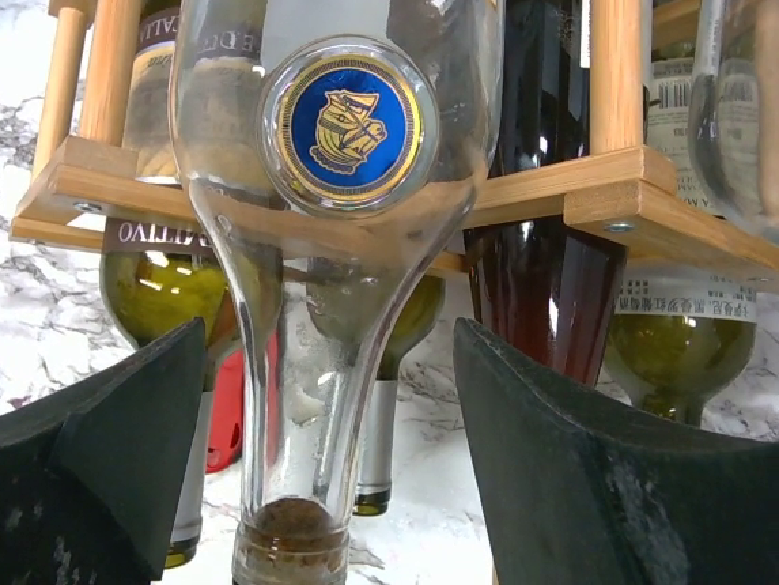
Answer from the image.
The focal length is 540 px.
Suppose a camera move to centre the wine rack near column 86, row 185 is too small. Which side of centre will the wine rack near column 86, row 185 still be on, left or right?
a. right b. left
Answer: b. left
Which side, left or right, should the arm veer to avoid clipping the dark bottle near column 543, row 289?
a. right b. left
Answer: b. left
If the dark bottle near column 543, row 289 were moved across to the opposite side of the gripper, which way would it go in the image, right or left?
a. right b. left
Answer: b. left
